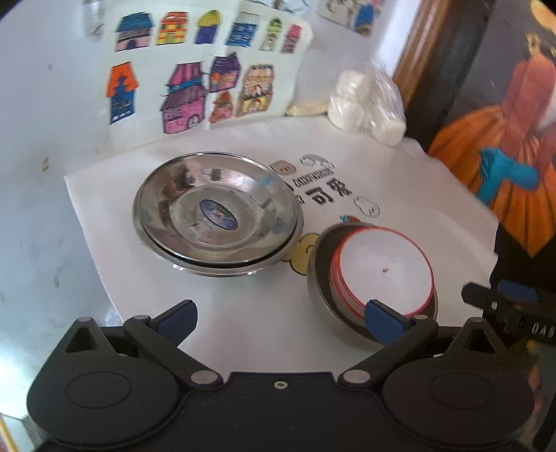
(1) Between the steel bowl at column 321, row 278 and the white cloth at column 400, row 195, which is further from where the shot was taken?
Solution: the white cloth
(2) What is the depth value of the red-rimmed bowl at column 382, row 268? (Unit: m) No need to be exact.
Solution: about 0.20 m
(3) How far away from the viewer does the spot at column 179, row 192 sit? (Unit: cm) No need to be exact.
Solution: about 26 cm
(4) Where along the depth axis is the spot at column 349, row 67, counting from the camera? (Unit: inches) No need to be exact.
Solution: about 21 in
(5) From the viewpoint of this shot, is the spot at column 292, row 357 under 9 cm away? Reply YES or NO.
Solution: NO
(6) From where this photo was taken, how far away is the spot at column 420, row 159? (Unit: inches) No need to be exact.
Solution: about 22 in
